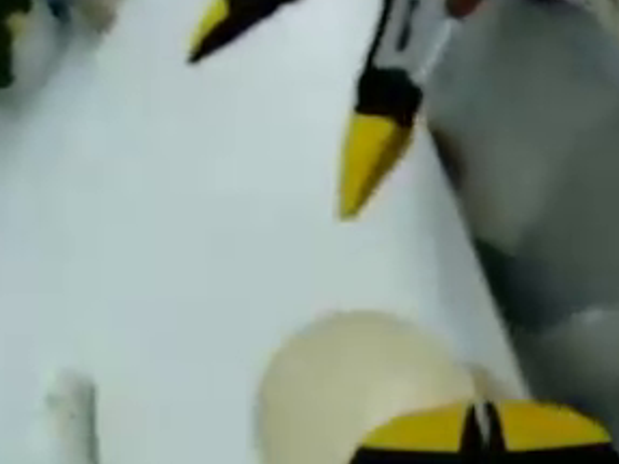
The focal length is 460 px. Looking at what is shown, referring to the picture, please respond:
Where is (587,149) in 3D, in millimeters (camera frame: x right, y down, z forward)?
(161, -49, 231)

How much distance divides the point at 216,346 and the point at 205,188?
149 mm

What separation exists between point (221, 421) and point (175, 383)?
5.3 cm

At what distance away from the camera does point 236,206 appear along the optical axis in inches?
16.19

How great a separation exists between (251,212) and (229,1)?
0.196 metres

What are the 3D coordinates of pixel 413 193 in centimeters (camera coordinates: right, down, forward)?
(8.4, -3.1, 36.3)

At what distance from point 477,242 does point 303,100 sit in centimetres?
22.2

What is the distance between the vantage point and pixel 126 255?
42.9cm

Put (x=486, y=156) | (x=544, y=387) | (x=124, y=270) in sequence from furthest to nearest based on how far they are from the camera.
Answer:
(x=124, y=270) → (x=486, y=156) → (x=544, y=387)

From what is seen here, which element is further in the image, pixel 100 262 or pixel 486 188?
pixel 100 262

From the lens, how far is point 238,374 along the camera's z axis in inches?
13.56

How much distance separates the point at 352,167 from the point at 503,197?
171mm

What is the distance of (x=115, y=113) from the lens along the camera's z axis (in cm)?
53.6

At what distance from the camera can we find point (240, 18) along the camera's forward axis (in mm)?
247

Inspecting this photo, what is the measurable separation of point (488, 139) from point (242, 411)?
27.8 centimetres

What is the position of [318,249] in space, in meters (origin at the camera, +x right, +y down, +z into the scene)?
(0.007, 0.014, 0.368)

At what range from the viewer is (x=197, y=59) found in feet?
0.882

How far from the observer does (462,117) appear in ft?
1.125

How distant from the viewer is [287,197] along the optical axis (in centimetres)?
39.8

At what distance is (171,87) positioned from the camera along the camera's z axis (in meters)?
0.519

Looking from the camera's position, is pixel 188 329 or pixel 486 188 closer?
pixel 486 188

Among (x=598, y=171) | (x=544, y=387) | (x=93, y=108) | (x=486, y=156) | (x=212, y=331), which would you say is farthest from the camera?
(x=93, y=108)
